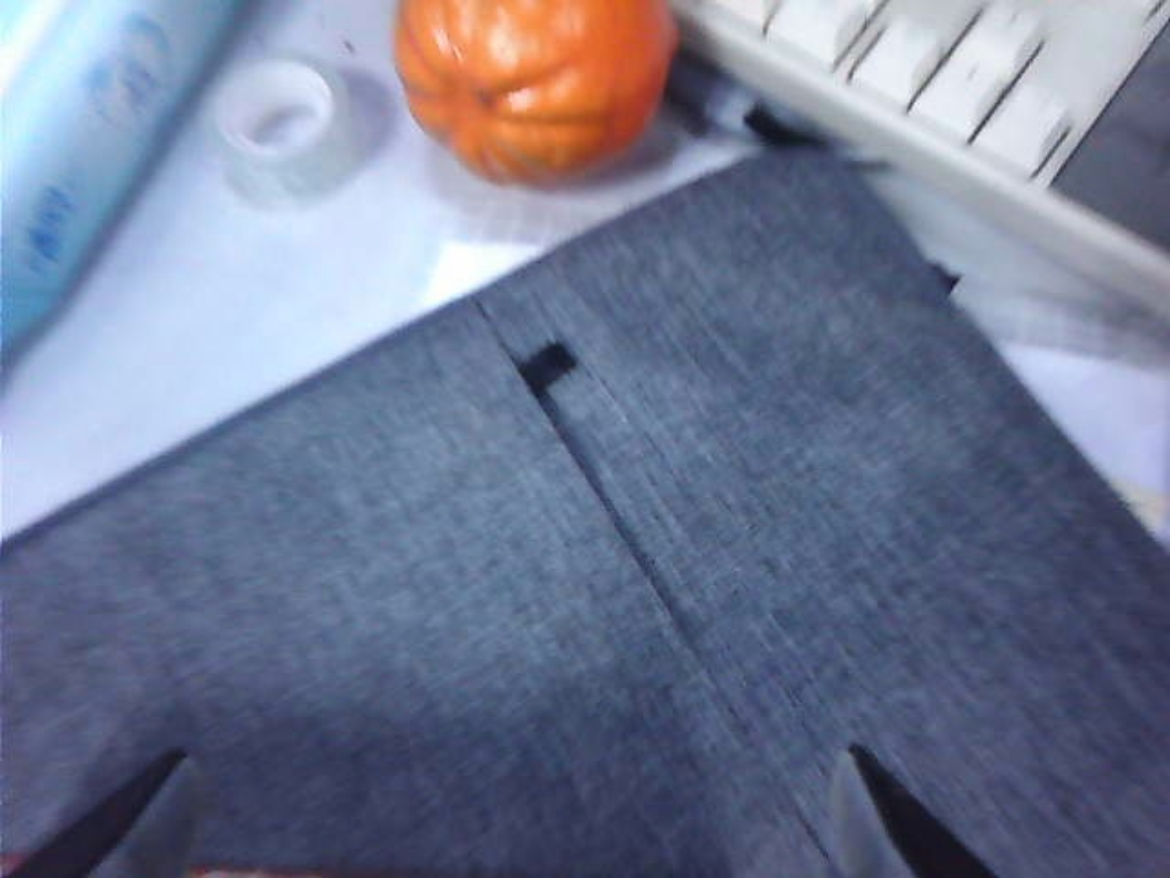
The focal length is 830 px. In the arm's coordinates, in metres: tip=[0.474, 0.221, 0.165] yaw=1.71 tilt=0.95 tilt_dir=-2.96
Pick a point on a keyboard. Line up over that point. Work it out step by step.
Keyboard: pixel (1026, 105)
Spot straight below the gripper: (579, 772)
Error right in the image ≈ 0.114 m
Error up in the image ≈ 0.166 m
Image right, in the arm's axes = (cos(yaw), sin(yaw)) = (cos(1.71), sin(1.71)) = (-0.139, 0.990)
Image up, in the arm's axes = (-sin(yaw), cos(yaw)) = (-0.990, -0.139)
Move = error right * image right + error up * image up = 0.114 * (-0.139, 0.990) + 0.166 * (-0.990, -0.139) = (-0.180, 0.090) m
Target = tip + move = (0.474, 0.221) + (-0.180, 0.090) = (0.294, 0.311) m
Length of the move = sqrt((-0.180)^2 + 0.090^2) = 0.201 m
Lined up to begin with (within 0.02 m)? 0.201 >= 0.02, so no
